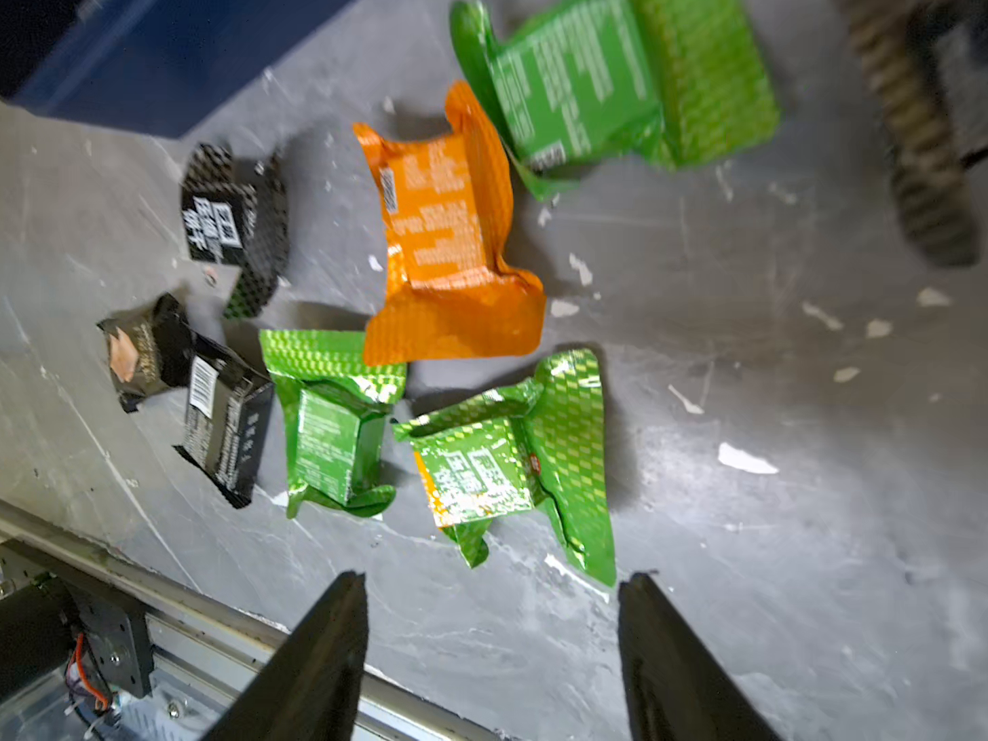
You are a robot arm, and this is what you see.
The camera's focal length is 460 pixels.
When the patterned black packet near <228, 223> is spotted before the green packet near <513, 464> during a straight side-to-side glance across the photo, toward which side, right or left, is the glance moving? right
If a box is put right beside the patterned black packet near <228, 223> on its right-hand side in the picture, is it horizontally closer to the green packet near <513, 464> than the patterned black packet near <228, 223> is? yes
